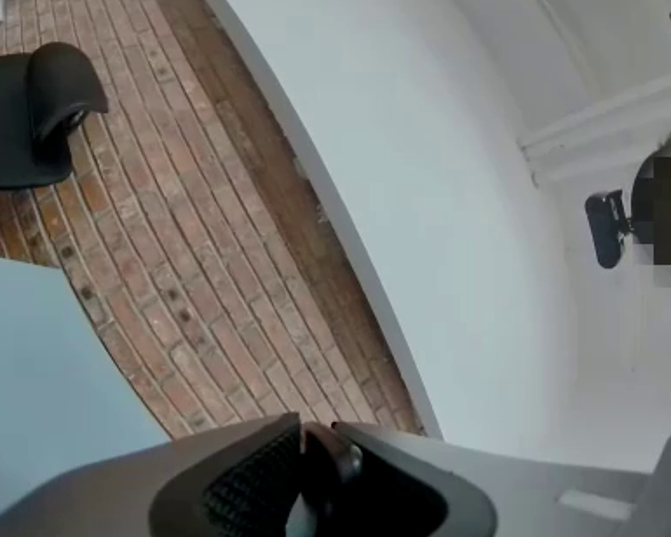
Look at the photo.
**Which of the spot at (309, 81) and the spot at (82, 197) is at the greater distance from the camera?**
The more distant is the spot at (309, 81).

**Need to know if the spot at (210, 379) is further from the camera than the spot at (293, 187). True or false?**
false

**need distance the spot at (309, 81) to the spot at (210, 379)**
That's roughly 84.3 centimetres.

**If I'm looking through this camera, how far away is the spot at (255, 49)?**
It's 60.2 centimetres away.

